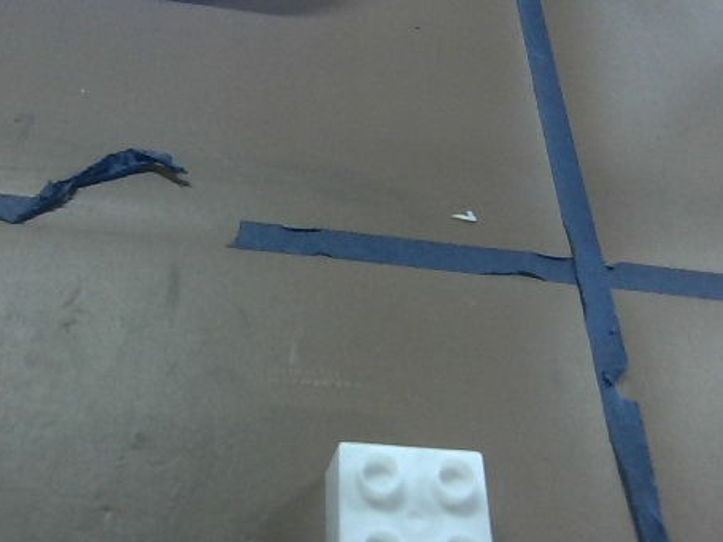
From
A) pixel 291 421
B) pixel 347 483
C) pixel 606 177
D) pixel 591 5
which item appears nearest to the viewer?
pixel 347 483

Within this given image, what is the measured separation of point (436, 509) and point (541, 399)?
0.190 ft

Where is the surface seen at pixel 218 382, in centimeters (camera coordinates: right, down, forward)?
(-3.6, 2.8, 18.0)

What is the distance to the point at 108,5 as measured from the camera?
0.257 m

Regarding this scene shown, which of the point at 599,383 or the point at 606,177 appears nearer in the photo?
the point at 599,383

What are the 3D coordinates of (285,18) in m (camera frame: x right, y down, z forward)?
(-0.028, -0.092, 0.269)

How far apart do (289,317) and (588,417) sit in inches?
3.24

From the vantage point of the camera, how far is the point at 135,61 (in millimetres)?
243

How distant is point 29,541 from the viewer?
0.151 meters

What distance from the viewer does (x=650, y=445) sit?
0.631 feet

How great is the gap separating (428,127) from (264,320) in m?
0.095

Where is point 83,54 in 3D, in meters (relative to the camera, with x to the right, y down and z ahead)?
(-0.092, -0.072, 0.241)

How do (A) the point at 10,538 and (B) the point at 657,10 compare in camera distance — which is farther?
(B) the point at 657,10

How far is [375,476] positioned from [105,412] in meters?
0.067

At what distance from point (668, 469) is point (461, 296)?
0.225ft

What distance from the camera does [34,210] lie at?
200mm

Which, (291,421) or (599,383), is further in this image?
(599,383)

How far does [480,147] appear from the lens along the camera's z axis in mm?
247

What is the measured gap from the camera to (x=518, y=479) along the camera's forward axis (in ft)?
0.590

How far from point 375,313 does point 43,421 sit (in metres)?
0.089

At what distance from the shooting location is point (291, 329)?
0.193 m

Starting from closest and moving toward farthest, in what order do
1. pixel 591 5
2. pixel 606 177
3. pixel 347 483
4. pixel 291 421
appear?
1. pixel 347 483
2. pixel 291 421
3. pixel 606 177
4. pixel 591 5

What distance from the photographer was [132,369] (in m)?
0.178
